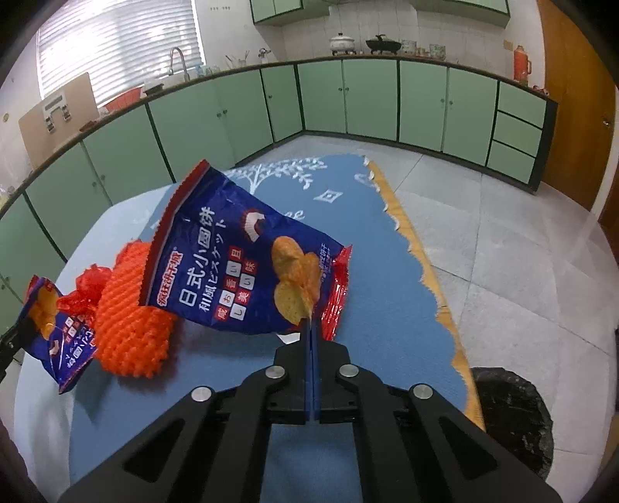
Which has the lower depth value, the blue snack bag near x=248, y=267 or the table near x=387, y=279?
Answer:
blue snack bag
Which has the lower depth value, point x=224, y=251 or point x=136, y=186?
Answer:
point x=224, y=251
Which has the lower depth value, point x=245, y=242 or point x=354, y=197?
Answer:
point x=245, y=242
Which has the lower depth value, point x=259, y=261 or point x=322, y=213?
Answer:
point x=259, y=261
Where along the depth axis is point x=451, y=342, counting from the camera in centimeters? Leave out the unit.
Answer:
14
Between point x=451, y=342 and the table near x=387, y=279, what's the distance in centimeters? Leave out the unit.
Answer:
7
